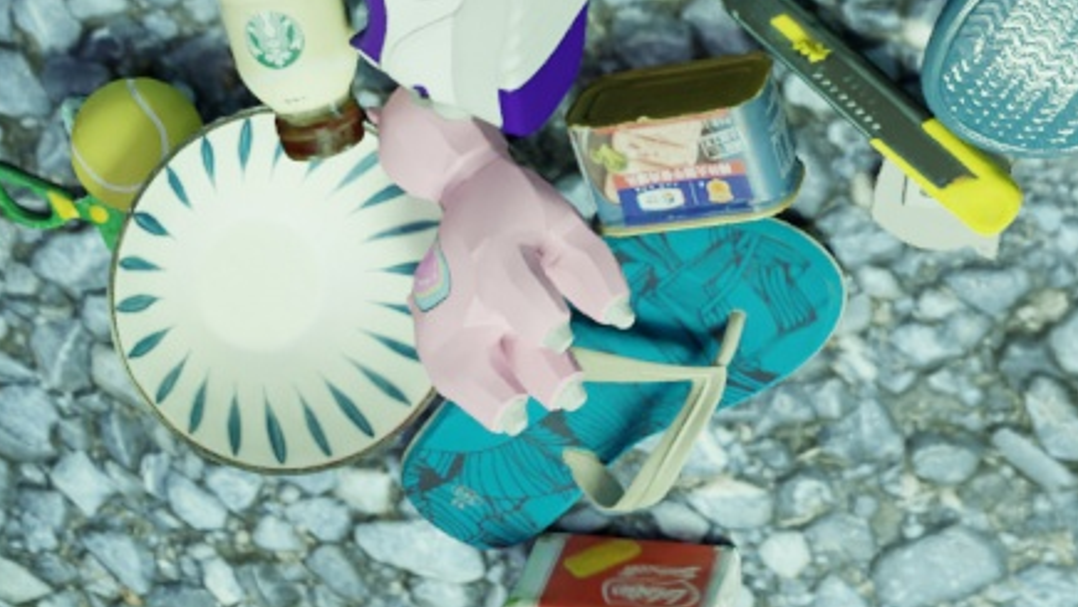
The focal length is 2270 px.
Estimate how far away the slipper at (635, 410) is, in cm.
113.2
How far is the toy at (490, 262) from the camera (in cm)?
105.4
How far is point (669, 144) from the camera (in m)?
1.000
